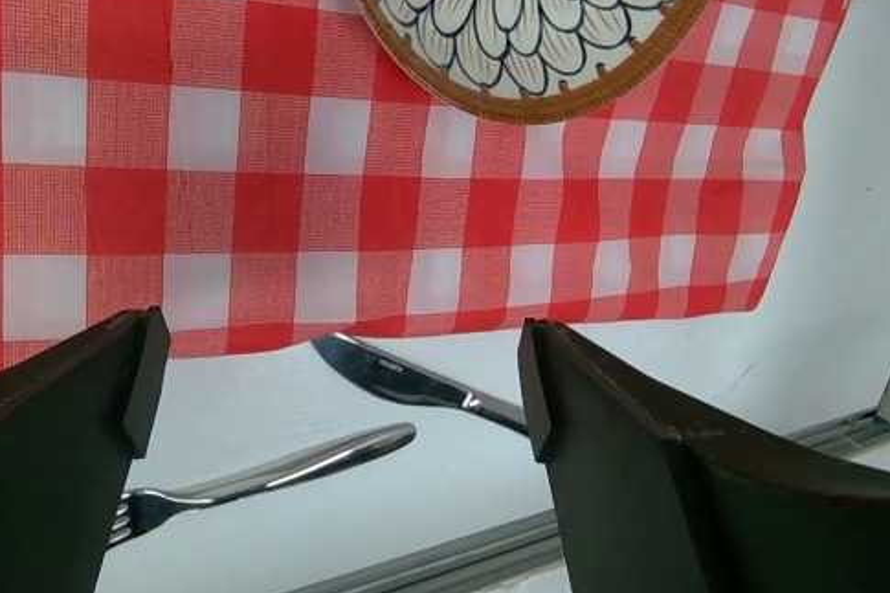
In which lateral direction, left or right, does the metal fork sit relative to the gripper?
A: left
B: right
=> A: left
how far in front of the tool tip is the knife at pixel column 373, row 371, along the approach
A: 10cm
B: 2cm
C: 3cm
D: 6cm
=> A: 10cm
What forward advance puts the fingertips level with the metal fork?
A: 2cm
B: 3cm
=> B: 3cm
